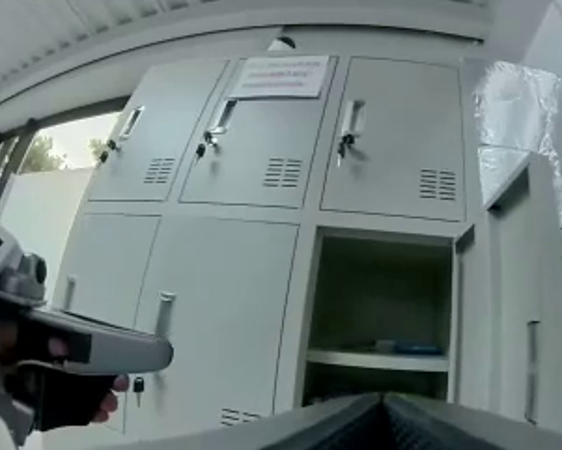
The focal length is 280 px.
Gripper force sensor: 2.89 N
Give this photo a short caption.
A bank of grey metal lockers with one compartment standing open.

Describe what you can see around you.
I'm facing a set of pale grey metal lockers with handles, vent slots and keys hanging from several of the locks. One lower compartment is open, showing a shelf with something blue on it, and a gripper-like device with fingers around it reaches in from the left. There is a window with greenery outside on the left, and shiny silvery material on the right.

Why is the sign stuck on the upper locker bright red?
The sign on the upper locker isn't red; it's a white sheet with lines of print on it.

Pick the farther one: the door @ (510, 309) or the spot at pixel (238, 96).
the spot at pixel (238, 96)

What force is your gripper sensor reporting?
My gripper force sensor is reporting 2.89 N.

